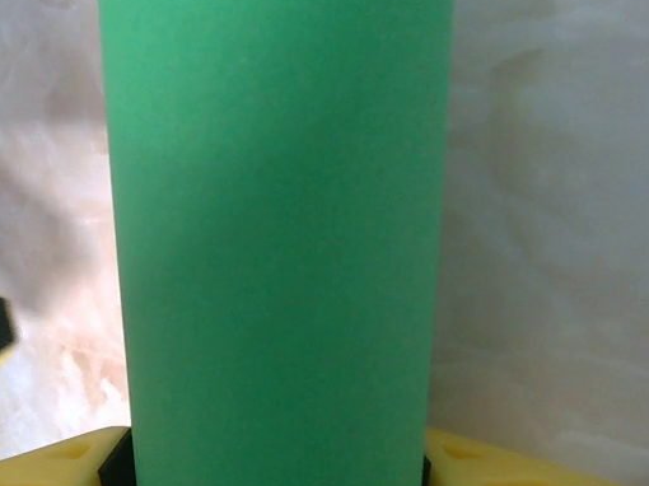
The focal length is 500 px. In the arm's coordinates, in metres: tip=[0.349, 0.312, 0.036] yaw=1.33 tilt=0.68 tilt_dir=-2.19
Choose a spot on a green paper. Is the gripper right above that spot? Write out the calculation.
Green paper: at (276, 78)
Where the gripper would land: (266, 450)
Offset right in the image ≈ 0.019 m
Offset up in the image ≈ 0.061 m
Image right, in the arm's axes = (cos(yaw), sin(yaw)) = (cos(1.33), sin(1.33)) = (0.238, 0.971)
Image up, in the arm's axes = (-sin(yaw), cos(yaw)) = (-0.971, 0.238)
Move = offset right · image right + offset up · image up = 0.019 · (0.238, 0.971) + 0.061 · (-0.971, 0.238) = (-0.055, 0.033) m
Goal = tip + move = (0.349, 0.312) + (-0.055, 0.033) = (0.294, 0.345) m
Distance to move = √((-0.055)² + 0.033²) = 0.064 m
Lined up (within 0.02 m)? 0.064 ≥ 0.02, so no
